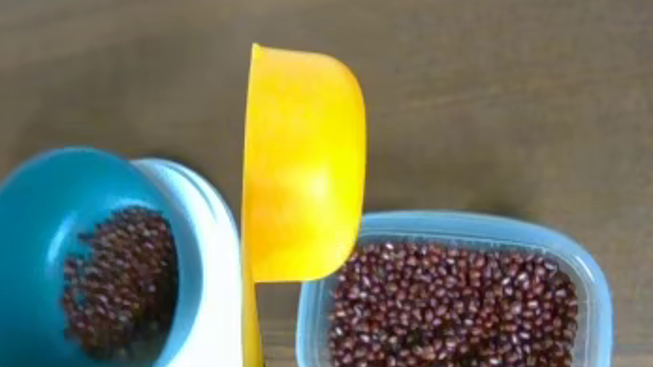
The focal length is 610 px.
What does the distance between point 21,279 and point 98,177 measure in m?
0.10

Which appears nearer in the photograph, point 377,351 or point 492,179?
point 377,351

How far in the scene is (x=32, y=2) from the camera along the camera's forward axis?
21.42 inches

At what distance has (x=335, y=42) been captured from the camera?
45.5 centimetres

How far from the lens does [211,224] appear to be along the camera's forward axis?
420 mm

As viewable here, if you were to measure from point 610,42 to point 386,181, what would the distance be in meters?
0.16

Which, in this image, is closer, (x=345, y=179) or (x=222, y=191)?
(x=345, y=179)

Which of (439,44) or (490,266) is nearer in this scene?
(490,266)

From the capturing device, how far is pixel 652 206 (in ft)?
1.25

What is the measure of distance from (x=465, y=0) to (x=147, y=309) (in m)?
0.30

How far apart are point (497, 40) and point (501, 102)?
0.04 m

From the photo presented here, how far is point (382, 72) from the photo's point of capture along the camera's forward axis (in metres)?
0.44

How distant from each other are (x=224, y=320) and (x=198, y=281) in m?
0.05

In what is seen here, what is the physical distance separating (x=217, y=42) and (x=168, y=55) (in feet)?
0.15

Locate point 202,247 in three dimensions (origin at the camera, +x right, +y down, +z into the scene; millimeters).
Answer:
(-85, 44, 409)

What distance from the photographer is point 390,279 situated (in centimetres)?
37.4

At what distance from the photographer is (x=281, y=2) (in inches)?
18.64

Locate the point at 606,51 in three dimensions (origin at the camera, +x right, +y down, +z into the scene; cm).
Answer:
(17.5, -8.2, 40.4)

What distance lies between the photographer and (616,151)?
0.39 meters

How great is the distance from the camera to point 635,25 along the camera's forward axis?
40.3cm

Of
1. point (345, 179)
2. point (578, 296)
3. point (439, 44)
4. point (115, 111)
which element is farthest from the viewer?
point (115, 111)

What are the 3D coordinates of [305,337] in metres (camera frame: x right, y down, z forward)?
(-0.012, 0.089, 0.348)

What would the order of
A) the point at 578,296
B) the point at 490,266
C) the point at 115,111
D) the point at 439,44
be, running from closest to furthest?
the point at 578,296, the point at 490,266, the point at 439,44, the point at 115,111
